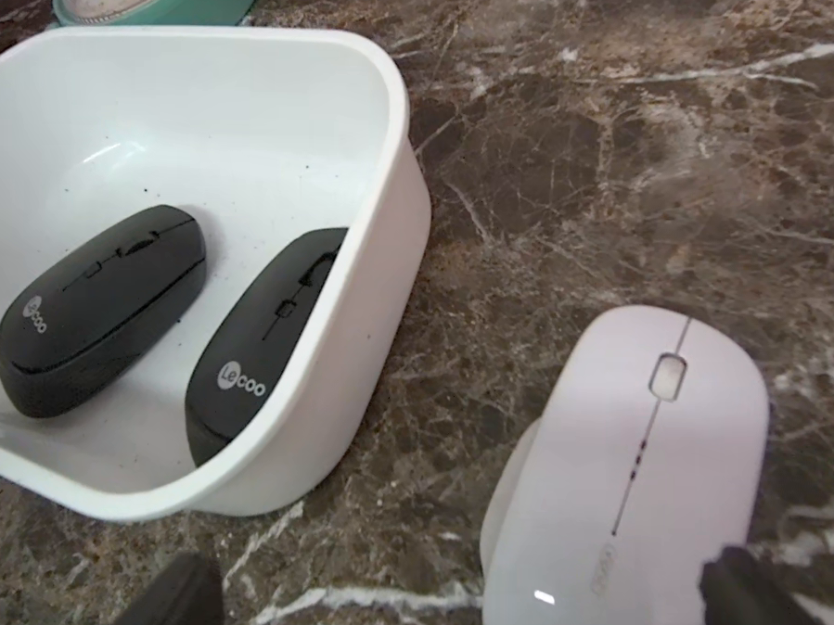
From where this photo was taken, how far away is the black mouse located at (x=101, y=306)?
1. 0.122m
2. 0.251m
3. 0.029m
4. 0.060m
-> 2
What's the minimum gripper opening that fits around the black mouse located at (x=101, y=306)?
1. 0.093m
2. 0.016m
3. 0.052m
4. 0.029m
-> 3
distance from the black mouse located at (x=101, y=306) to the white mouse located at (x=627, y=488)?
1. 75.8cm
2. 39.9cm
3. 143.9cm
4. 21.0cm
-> 4
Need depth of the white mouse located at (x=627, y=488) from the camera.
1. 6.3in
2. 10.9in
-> 1
